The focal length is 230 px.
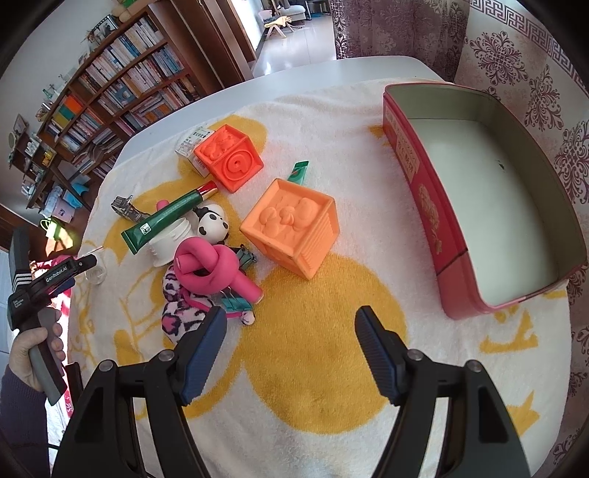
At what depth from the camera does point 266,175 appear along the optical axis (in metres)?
0.248

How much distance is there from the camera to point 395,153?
8.41 inches

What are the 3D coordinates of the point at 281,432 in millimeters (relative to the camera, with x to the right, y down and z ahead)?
(-7, 151, 143)

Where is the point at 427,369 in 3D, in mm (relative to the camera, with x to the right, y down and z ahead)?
(50, 43, 62)

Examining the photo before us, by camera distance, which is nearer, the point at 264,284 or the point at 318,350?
the point at 318,350

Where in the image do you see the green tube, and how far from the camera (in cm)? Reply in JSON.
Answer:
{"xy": [165, 220], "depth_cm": 22.4}

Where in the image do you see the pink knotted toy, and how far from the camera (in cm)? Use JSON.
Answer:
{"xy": [209, 268], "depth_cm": 16.4}

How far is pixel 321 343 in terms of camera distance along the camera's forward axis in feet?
0.550

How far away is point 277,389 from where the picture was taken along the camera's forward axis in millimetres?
160

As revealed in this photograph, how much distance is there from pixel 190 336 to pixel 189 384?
0.083 ft

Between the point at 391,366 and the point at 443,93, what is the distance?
0.301m

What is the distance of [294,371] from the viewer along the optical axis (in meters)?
0.164

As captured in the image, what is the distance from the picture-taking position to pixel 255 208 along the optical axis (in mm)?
168

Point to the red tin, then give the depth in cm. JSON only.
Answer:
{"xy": [416, 172], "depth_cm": 17.0}

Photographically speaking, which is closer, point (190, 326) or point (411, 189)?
point (190, 326)

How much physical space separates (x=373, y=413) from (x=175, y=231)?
23.7 centimetres

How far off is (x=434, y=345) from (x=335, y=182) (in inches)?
7.05

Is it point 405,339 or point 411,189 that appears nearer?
point 405,339

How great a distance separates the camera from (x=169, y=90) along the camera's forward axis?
979 millimetres

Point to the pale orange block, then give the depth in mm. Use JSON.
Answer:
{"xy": [294, 228], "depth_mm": 156}

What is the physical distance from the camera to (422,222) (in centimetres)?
18.1
